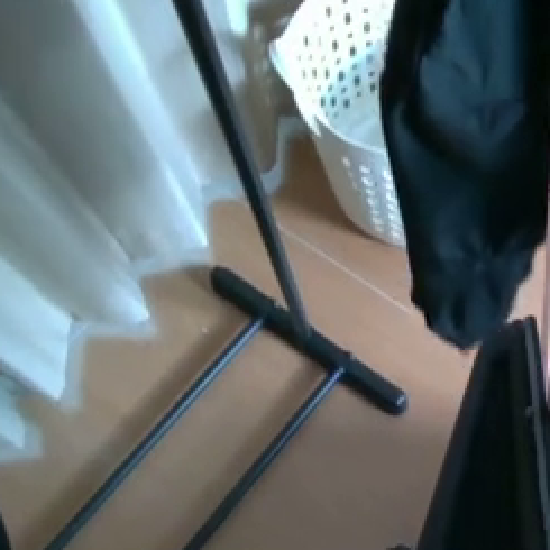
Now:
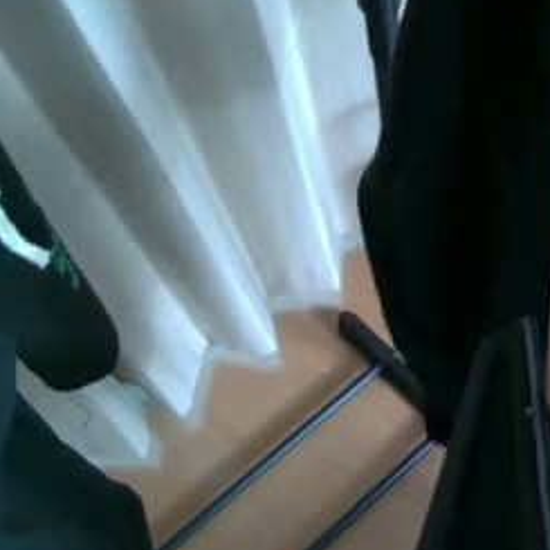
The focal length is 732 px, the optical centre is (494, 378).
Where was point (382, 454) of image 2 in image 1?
[278, 406]
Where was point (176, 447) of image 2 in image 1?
[56, 433]
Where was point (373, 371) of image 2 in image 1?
[256, 324]
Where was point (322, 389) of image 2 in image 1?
[204, 350]
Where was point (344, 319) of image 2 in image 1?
[217, 275]
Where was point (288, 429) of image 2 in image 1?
[175, 397]
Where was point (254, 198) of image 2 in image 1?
[88, 157]
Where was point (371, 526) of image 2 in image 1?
[277, 481]
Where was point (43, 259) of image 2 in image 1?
out of view
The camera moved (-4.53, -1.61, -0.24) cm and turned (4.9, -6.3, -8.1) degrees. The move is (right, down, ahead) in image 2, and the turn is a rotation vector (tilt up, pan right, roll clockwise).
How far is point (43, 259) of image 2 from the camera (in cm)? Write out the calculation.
Match in image 1: out of view, so can't triangulate
Depth: about 45.3 cm
